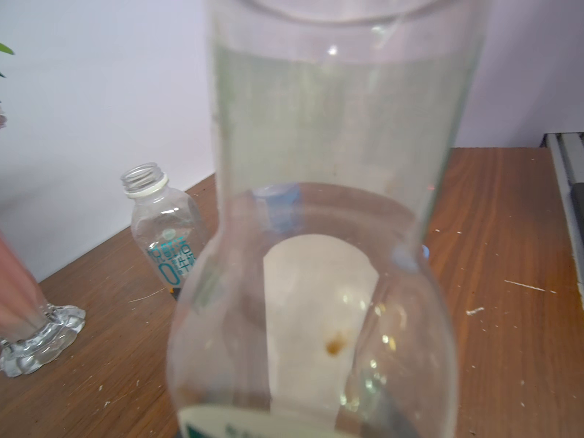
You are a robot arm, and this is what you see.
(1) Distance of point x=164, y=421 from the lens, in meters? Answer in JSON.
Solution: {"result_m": 0.20}
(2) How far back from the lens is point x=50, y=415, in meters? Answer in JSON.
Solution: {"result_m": 0.22}
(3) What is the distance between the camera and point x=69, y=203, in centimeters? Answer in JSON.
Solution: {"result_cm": 47}
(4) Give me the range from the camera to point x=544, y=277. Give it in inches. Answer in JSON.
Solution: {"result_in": 10}
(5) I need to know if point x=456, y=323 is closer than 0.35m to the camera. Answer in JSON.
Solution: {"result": true}
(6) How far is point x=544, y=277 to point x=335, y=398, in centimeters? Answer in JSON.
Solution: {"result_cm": 25}
